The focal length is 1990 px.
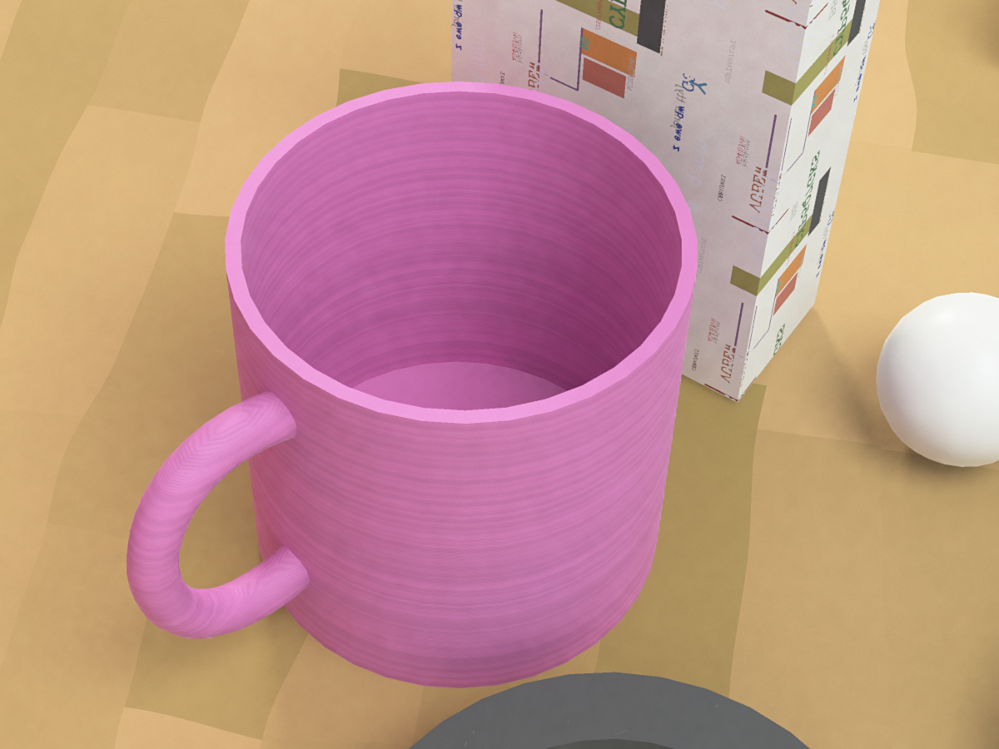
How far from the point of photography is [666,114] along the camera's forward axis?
0.424 m

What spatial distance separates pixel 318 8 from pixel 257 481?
0.198 m

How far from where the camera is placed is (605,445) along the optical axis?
1.226ft

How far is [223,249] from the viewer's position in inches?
19.81

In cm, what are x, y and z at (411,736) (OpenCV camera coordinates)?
(-1.8, 7.6, 41.4)

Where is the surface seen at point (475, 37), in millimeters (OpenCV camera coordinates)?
(-5, -75, 443)

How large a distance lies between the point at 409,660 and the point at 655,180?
11.2 centimetres

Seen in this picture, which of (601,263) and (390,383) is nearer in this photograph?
(601,263)

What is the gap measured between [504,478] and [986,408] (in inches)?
5.00

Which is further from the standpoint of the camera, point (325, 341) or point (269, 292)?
point (325, 341)

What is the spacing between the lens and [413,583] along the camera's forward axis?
0.394 meters

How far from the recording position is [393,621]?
40.6cm

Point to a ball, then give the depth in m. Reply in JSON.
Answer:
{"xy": [945, 379], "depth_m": 0.437}

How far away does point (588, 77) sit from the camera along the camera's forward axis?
431mm

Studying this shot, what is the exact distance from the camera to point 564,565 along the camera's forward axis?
15.62 inches

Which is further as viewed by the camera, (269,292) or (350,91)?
(350,91)

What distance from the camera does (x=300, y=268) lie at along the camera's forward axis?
16.73 inches

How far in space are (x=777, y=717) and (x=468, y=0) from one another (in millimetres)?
169
